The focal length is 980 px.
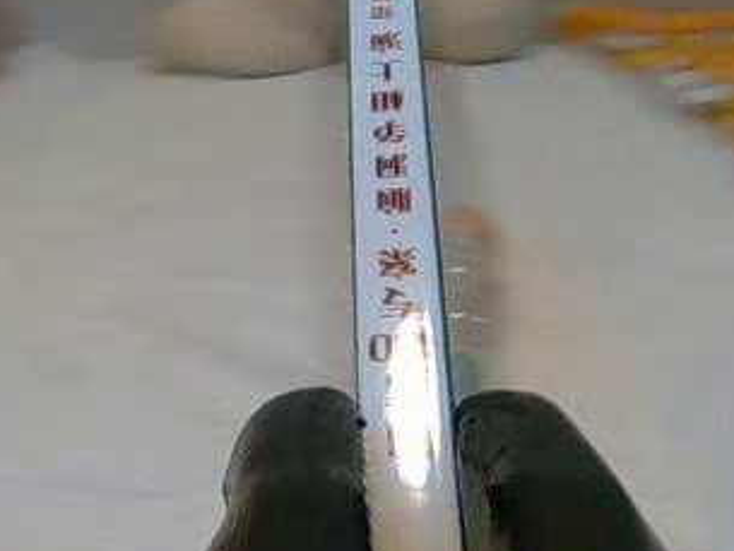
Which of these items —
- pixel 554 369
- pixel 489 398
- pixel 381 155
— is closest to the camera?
pixel 489 398

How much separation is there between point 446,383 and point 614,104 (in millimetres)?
978

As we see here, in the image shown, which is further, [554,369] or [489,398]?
[554,369]

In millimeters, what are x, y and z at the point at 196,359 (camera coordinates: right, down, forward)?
(-93, 47, 530)

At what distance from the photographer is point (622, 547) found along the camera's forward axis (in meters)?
0.069

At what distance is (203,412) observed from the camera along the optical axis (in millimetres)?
479

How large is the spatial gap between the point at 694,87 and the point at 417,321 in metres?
1.045

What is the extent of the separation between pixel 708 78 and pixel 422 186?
1074 millimetres

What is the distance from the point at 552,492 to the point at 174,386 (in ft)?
1.465

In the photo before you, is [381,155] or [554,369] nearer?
[381,155]

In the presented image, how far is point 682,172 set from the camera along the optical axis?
2.767 feet

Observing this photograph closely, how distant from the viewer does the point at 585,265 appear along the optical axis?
65.4 centimetres

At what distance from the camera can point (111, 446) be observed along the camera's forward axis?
451mm

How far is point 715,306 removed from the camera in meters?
0.593

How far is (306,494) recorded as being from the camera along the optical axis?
7.6cm

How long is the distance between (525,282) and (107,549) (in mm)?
337

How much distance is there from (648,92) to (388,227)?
3.352 ft

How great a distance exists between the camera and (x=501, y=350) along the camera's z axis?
0.543m

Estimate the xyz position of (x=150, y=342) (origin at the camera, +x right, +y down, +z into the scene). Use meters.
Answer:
(-0.122, 0.039, 0.548)

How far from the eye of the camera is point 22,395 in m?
0.494

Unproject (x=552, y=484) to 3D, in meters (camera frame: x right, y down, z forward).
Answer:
(0.014, 0.016, 0.076)

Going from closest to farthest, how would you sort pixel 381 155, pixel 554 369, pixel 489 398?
pixel 489 398, pixel 381 155, pixel 554 369
